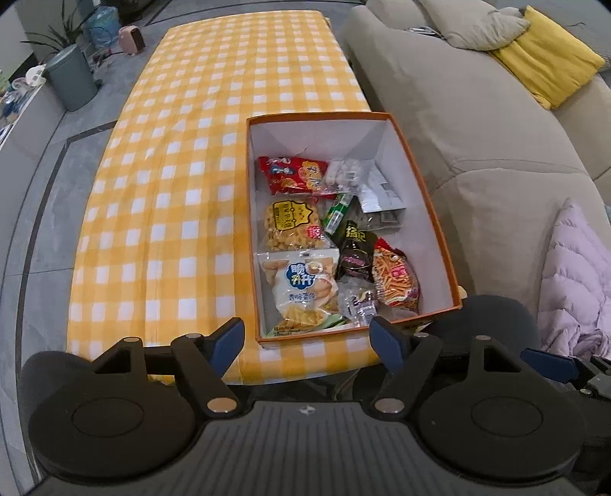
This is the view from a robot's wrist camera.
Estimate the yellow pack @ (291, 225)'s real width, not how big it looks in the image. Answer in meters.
0.078 m.
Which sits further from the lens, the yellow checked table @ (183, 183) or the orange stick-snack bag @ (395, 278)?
The yellow checked table.
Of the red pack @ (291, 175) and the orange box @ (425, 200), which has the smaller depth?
The orange box.
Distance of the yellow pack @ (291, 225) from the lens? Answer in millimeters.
382 mm.
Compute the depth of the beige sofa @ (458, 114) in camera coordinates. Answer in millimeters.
588 mm.
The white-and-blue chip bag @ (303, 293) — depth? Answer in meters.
0.353 m.
